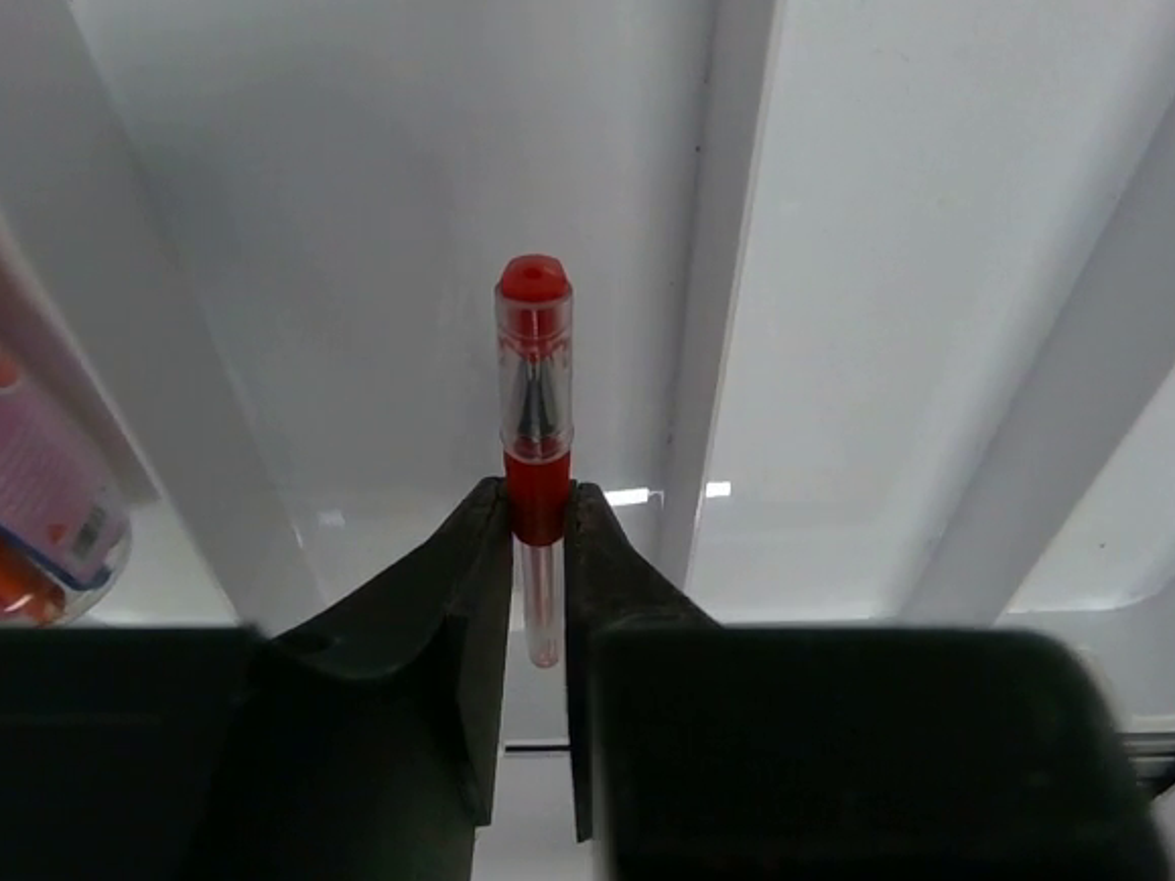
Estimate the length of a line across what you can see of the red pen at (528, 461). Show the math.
Physical span: about 1.1 cm
Edge pixels: (504, 461), (569, 461)
Apparent span = 569 - 504 = 65 px
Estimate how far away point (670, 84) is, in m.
0.132
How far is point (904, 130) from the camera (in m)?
0.139
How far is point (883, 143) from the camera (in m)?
0.141
